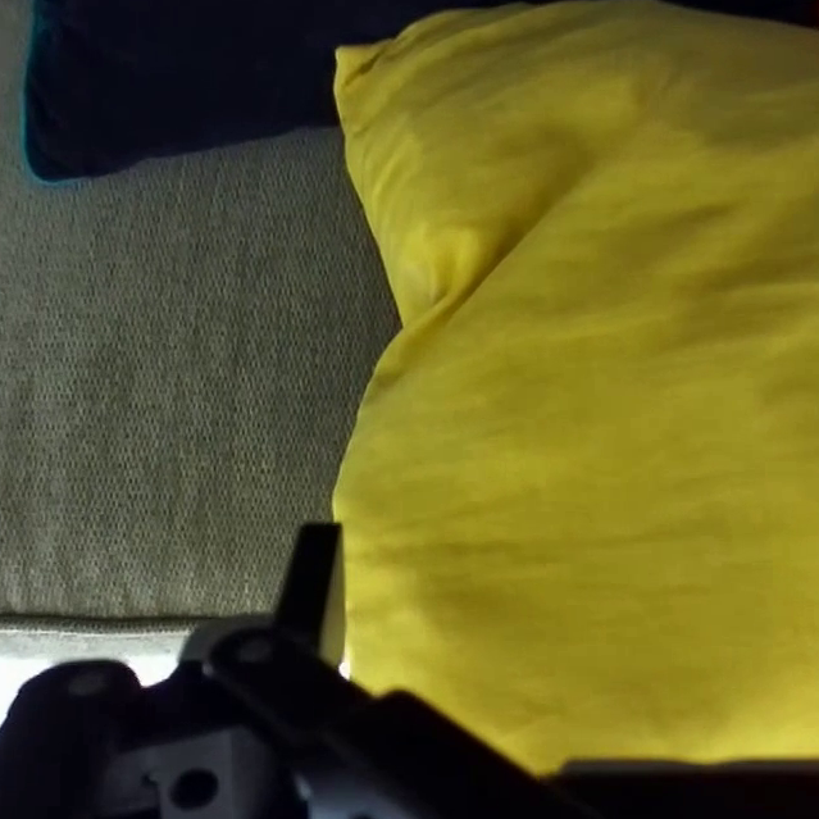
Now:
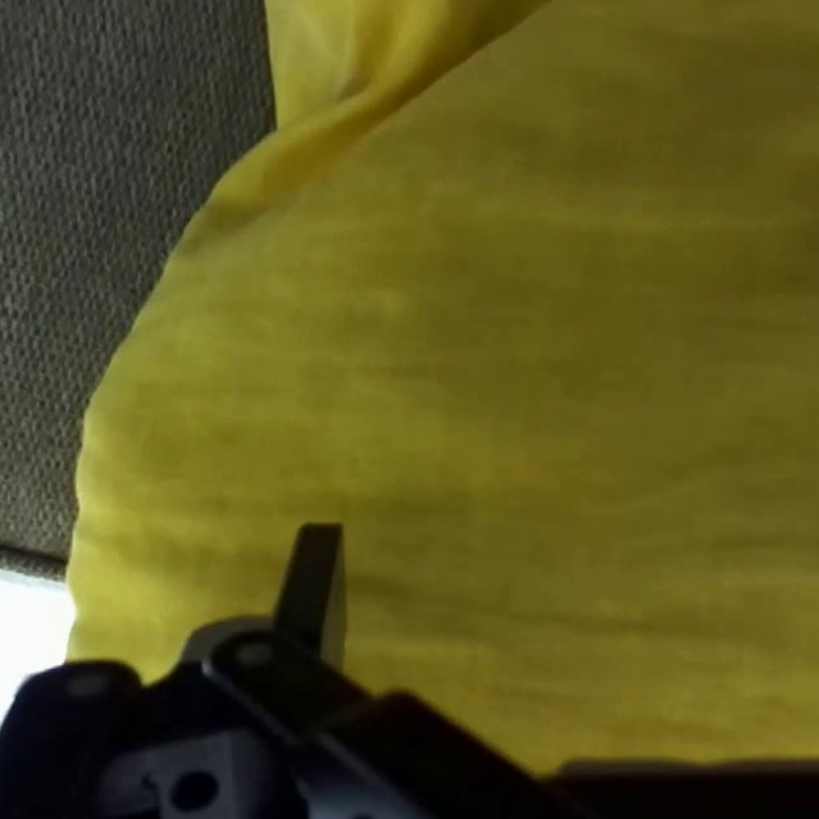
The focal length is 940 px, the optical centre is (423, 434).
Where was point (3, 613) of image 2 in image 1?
hidden
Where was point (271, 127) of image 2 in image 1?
[399, 326]
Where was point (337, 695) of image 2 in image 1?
on the gripper
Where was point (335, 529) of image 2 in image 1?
on the gripper
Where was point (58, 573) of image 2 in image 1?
hidden
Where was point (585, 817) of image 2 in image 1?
on the gripper
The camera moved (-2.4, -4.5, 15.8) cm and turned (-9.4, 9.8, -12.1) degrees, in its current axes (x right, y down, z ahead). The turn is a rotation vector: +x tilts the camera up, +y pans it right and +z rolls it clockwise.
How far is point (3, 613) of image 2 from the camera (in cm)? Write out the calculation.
Same point in image 1: hidden, so can't triangulate
Depth ≈ 36.2 cm
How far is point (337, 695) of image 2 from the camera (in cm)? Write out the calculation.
Same point in image 1: it moves with the camera, so can't triangulate
Depth ≈ 10.5 cm
